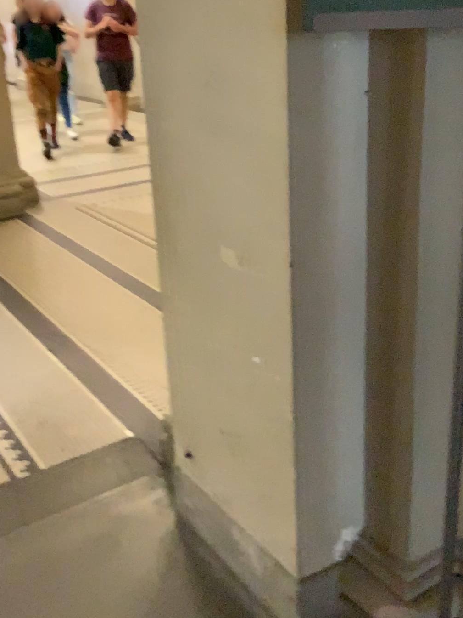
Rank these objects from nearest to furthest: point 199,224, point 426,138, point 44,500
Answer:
point 426,138 < point 199,224 < point 44,500

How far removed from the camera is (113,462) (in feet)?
8.30

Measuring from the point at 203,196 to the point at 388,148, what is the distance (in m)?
0.45

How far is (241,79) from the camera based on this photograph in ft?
4.63

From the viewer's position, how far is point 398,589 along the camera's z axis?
167 cm

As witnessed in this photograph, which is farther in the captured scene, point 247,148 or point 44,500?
point 44,500

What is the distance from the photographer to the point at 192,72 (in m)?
1.54

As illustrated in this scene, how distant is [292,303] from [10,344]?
7.27ft

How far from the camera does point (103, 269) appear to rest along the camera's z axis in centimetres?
430

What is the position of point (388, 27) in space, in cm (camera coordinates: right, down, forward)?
(23, -41, 107)

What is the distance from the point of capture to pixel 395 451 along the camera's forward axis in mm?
1607

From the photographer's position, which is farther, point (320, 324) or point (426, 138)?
point (320, 324)

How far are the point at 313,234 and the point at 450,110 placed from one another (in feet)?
1.13

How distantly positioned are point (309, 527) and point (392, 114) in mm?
941

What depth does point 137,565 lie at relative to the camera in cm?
210

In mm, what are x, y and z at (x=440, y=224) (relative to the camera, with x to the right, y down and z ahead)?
(401, -163, 1417)

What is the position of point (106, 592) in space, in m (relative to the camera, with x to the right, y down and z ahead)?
(-0.33, 0.75, 2.00)

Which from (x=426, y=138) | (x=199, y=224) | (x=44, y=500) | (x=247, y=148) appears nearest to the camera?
(x=426, y=138)

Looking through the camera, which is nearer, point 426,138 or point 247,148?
point 426,138

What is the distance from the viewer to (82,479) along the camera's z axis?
2452 millimetres

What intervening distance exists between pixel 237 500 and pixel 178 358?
1.26 feet

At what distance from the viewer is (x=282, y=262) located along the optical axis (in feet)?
4.79

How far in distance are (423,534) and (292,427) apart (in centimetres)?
35
